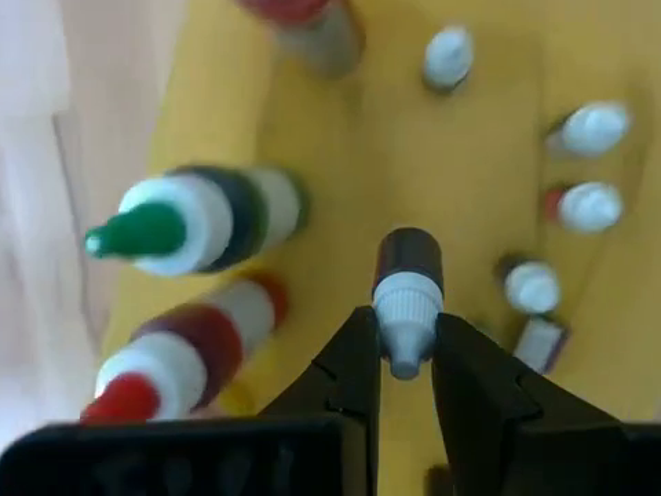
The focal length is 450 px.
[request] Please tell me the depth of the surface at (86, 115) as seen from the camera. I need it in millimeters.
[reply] ~229 mm
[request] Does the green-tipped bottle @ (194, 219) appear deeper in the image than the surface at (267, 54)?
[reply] no
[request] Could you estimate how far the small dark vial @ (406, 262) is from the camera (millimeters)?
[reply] ~111 mm
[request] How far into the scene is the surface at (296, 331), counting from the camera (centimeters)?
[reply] ~22.5 cm
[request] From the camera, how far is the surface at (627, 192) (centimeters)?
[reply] ~18.5 cm
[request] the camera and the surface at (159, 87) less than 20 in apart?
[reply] yes
